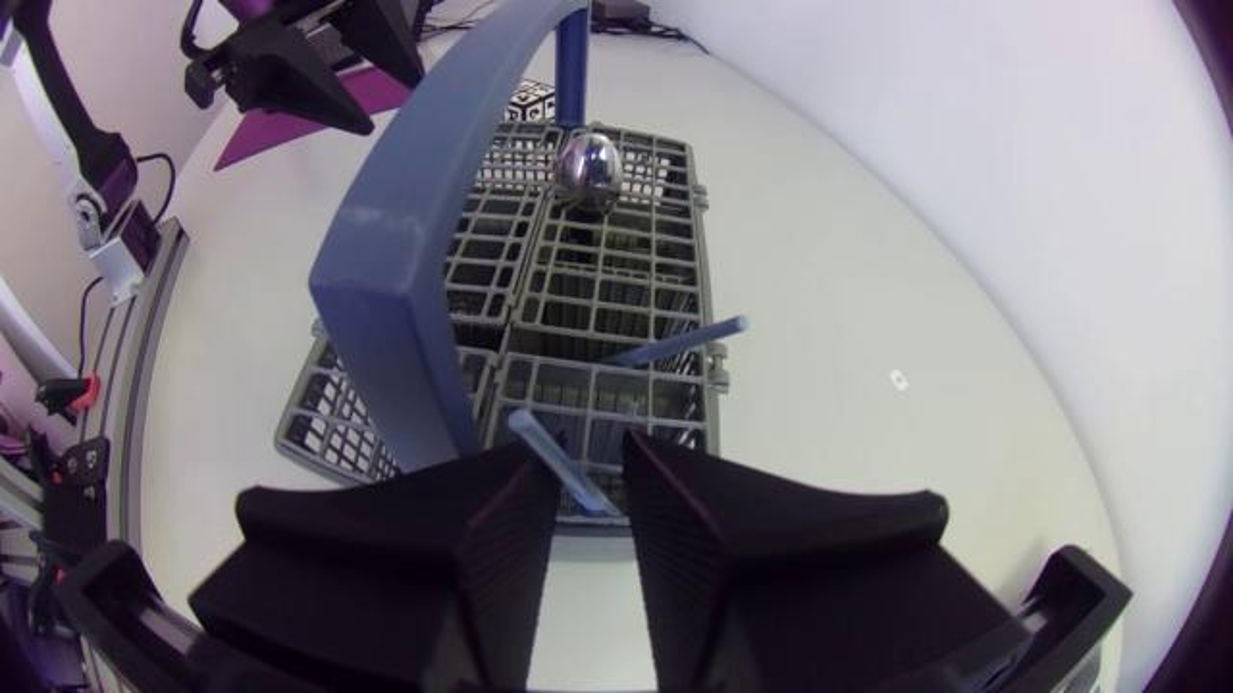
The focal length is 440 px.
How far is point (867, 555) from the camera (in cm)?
3.8
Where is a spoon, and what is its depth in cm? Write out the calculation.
Position in the image: (586, 164)
Endpoints: (555, 166), (621, 178)
Size in the image = sqrt((621 - 555)^2 + (178 - 166)^2) = 67 px
Real size: about 3.0 cm
Depth = focal length * real size / size in the image = 440 * 3.0 / 67 = 19.7 cm
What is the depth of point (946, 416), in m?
0.279
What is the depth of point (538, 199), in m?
0.194
